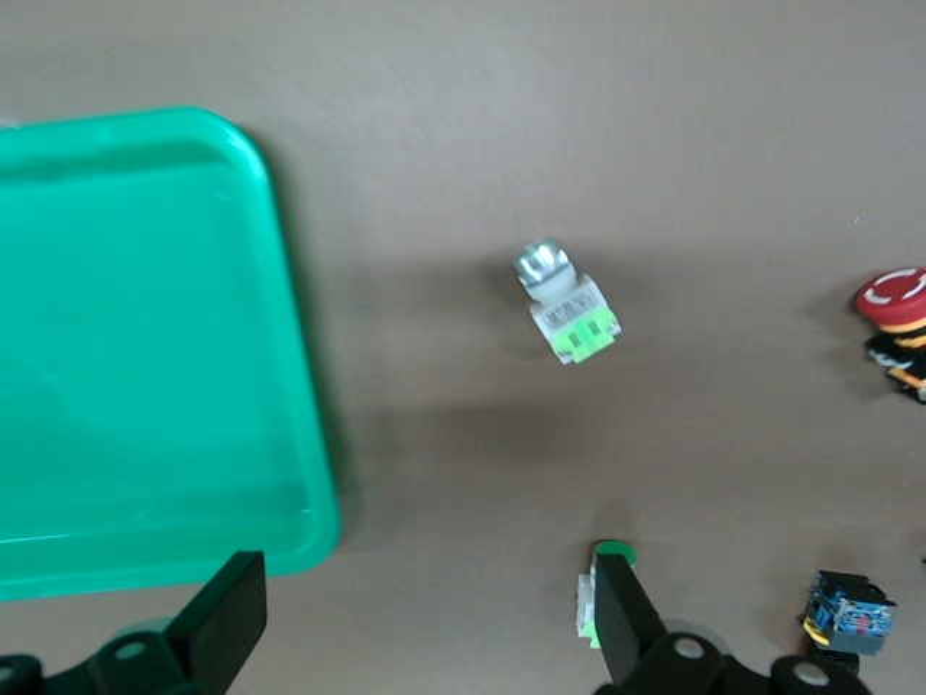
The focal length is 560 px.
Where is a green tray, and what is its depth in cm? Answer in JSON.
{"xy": [146, 348], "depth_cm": 32.9}
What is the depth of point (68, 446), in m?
0.348
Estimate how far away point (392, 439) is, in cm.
34.3
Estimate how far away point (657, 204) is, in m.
0.302
